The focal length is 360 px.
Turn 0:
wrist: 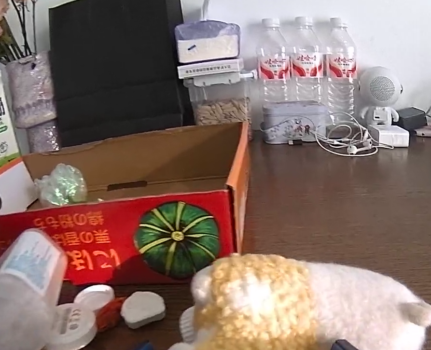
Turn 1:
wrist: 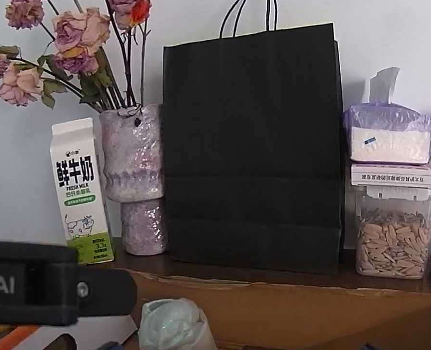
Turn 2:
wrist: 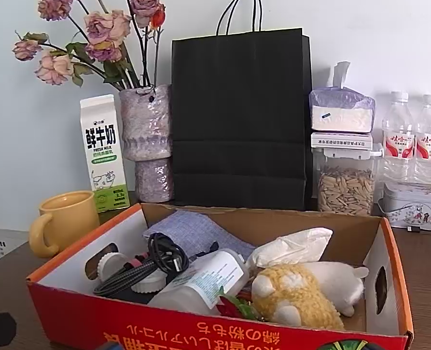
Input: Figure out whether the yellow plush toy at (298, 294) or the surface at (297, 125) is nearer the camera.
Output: yellow plush toy at (298, 294)
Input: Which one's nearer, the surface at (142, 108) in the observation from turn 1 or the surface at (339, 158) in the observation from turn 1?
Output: surface at (339, 158) in the observation from turn 1
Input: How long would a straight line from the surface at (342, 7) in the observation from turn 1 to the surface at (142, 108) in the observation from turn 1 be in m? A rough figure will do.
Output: 0.34
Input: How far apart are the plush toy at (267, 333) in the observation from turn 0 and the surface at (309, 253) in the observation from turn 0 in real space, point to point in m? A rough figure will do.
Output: 0.15
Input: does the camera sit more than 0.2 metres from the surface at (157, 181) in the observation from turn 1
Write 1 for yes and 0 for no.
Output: 1
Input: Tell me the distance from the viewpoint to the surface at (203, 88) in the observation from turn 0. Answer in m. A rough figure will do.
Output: 0.61
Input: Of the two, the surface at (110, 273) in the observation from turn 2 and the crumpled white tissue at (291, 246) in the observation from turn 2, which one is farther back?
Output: surface at (110, 273) in the observation from turn 2
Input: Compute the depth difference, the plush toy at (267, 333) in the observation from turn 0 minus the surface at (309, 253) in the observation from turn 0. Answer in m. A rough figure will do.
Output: -0.14
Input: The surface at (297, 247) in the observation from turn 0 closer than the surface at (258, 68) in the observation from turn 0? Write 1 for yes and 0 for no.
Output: 1
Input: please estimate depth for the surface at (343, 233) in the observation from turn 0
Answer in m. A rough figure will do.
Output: 0.29
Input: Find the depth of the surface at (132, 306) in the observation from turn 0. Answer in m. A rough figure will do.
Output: 0.21
